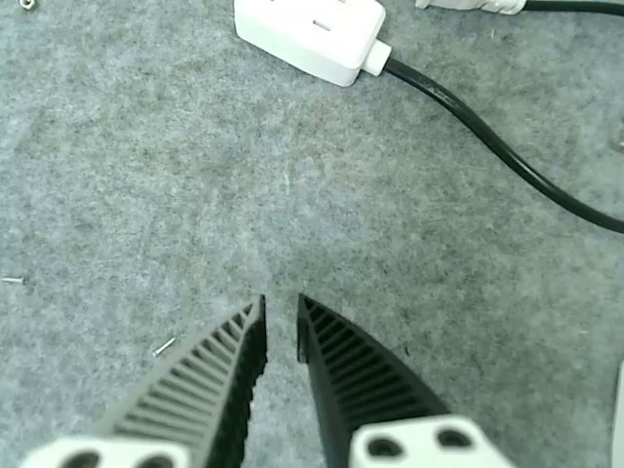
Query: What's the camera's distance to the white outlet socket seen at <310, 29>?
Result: 14 cm
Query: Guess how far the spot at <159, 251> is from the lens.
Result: 15 cm
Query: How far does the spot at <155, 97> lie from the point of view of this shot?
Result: 15 cm
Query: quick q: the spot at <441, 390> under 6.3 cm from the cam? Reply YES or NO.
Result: NO
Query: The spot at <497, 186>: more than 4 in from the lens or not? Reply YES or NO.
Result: YES
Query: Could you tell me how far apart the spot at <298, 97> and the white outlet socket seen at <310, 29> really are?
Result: 2 cm
